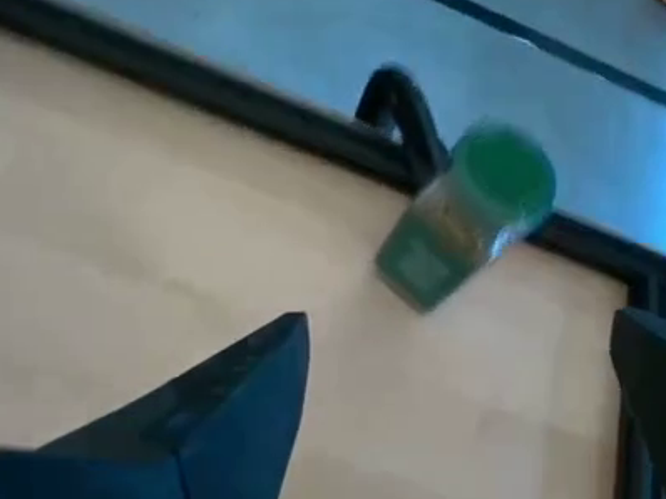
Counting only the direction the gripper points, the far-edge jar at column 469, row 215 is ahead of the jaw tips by 10.9 centimetres.
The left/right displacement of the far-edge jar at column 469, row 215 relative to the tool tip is 1.3 centimetres to the right.
